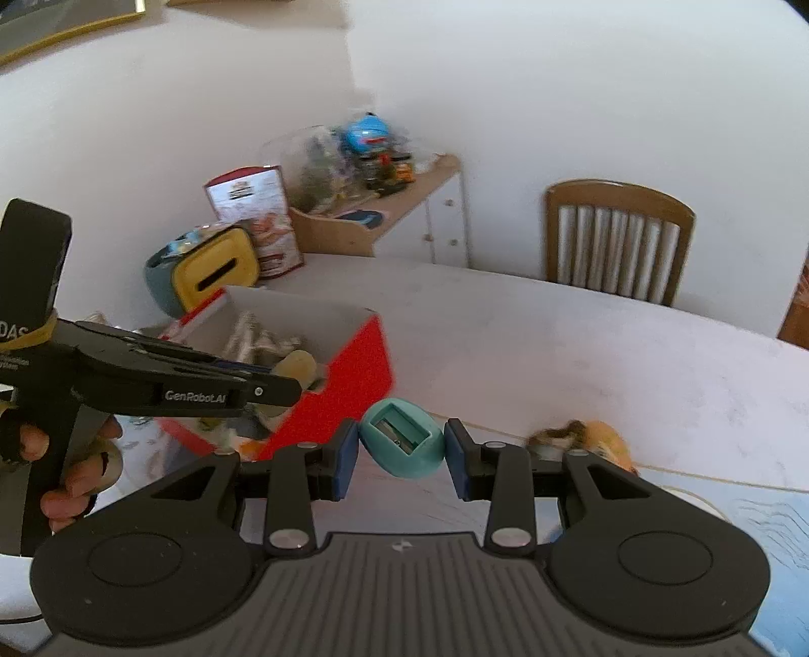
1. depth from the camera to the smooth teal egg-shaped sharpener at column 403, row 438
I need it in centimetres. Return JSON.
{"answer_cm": 13.6}
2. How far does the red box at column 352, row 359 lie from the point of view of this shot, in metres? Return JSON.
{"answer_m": 0.371}
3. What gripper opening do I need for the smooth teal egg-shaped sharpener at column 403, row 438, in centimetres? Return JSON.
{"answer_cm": 3.3}
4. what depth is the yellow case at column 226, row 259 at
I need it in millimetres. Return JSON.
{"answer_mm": 628}
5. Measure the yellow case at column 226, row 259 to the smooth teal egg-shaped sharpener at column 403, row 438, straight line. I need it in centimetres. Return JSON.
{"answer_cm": 61.3}
